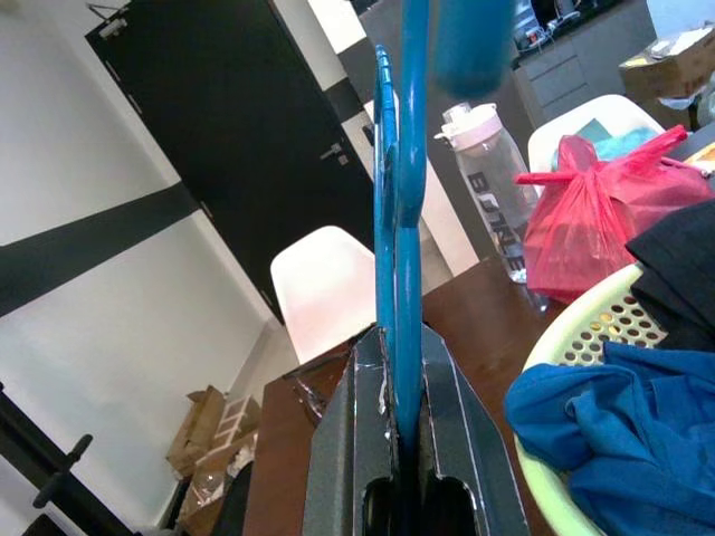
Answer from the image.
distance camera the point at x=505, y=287 Somewhere near 59.3 centimeters.
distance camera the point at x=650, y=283 Somewhere near 30.2 centimeters.
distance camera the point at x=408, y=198 Somewhere near 7.6 centimeters.
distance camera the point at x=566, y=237 Somewhere near 47.1 centimeters.
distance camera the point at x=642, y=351 Somewhere near 28.2 centimeters.
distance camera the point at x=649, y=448 Somewhere near 19.5 centimeters.
